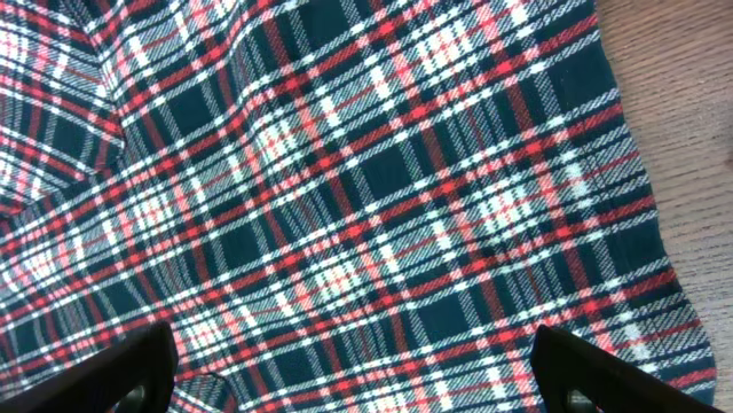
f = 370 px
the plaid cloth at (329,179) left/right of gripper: left
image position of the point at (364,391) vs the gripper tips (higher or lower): lower
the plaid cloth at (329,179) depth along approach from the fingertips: 97 millimetres
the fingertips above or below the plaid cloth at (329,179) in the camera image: below
